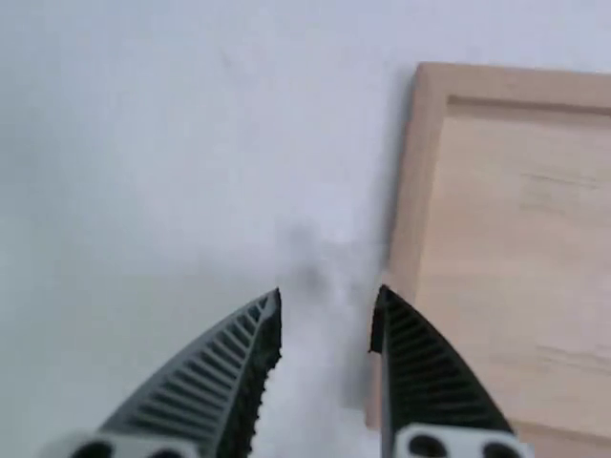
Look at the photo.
Prompt: Report the depth value at the spot at pixel (314, 431).
[A] 8.1 centimeters
[B] 15.1 centimeters
Response: B

Prompt: For the log: distance between the spot at pixel (592, 359) and the spot at pixel (43, 309)?
[A] 18.7 centimeters
[B] 33.9 centimeters
[C] 10.3 centimeters
[D] 61.3 centimeters
Response: A

Prompt: Check: the spot at pixel (40, 147) nearer than 7 centimeters to camera?
[A] Yes
[B] No
Response: B

